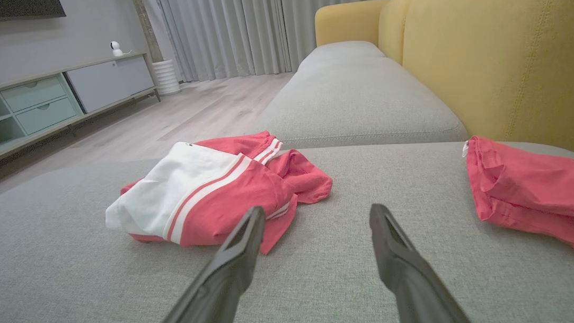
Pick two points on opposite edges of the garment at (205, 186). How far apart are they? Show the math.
True span: about 18.6 cm
Edges: (139, 180), (323, 198)
Apparent span = sqrt((323 - 139)^2 + (198 - 180)^2) = 185 px
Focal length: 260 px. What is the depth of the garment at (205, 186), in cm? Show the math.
Depth = focal length * true span / apparent span = 260 * 18.6 / 185 = 26.1 cm
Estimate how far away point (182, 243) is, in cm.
23.6
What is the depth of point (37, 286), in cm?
24.5
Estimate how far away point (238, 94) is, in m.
2.716
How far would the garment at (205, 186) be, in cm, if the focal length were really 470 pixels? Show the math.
Depth = focal length * true span / apparent span = 470 * 18.6 / 185 = 47.3 cm
